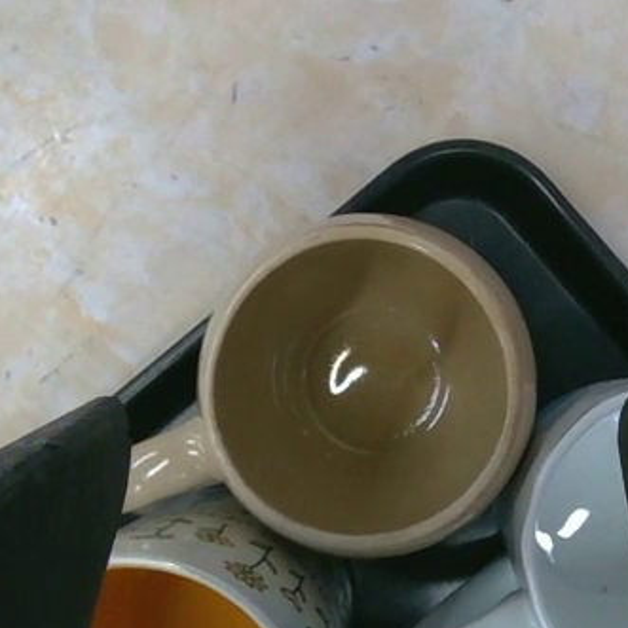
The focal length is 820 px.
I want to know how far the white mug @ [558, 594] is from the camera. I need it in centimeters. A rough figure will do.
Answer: 22
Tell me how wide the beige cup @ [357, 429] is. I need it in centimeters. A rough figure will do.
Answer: 9
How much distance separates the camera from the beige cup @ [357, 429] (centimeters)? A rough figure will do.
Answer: 29
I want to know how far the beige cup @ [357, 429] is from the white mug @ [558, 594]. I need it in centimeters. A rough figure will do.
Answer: 10
